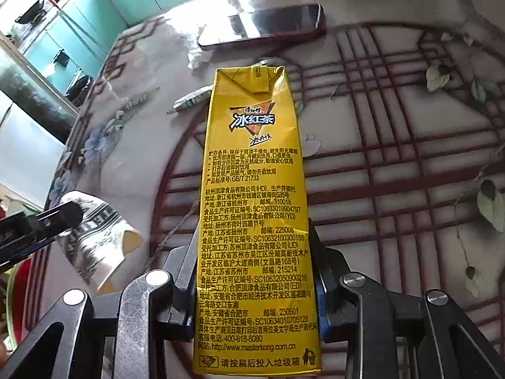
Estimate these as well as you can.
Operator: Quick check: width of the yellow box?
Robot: 3.5 cm
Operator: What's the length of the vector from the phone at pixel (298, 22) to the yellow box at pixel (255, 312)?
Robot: Somewhere around 33.3 cm.
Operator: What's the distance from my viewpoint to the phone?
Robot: Maybe 32.7 cm.
